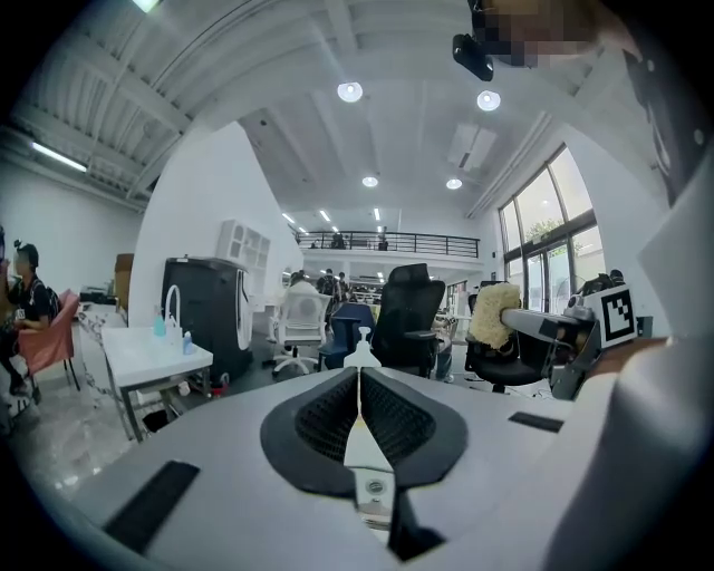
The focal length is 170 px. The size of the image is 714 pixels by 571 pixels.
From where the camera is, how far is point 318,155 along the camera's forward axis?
479.3cm

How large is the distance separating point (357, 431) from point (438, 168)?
6590 mm

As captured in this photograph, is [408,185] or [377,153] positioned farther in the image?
[408,185]

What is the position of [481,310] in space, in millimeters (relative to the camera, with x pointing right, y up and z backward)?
(183, -38, -216)

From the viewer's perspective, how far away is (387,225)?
680.1 cm

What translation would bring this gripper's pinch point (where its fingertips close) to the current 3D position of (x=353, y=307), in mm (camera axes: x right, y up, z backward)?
(-53, -172, -1561)

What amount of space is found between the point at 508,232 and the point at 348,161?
593.1 centimetres

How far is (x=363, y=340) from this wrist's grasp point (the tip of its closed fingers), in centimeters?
35.4

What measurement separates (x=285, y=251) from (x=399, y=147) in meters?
4.649

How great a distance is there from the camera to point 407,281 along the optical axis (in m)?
1.230

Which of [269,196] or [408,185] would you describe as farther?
[408,185]

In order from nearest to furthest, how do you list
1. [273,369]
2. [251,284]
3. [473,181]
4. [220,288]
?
[220,288]
[273,369]
[251,284]
[473,181]

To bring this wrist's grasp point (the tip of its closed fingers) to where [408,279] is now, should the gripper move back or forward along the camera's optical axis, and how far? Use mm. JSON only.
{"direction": "forward", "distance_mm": 1115}

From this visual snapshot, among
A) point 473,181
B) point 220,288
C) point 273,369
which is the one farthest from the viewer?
point 473,181

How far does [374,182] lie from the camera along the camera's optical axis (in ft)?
17.281

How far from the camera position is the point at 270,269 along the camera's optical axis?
338.2 cm

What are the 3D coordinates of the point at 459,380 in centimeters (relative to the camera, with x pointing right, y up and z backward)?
(116.6, -110.8, -161.6)

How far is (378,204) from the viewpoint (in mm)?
6369

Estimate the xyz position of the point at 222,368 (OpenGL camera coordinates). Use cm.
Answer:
(-111.8, -69.6, -109.2)

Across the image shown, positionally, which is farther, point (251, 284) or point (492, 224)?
point (492, 224)

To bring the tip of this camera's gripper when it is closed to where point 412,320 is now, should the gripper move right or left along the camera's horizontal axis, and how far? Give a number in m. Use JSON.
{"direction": "right", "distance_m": 0.365}

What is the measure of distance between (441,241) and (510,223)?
2.569m

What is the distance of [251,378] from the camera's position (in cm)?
133.1

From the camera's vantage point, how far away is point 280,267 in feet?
12.324

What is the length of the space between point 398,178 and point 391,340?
6059mm

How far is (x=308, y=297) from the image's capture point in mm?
1643

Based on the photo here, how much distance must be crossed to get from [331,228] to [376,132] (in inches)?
162.74
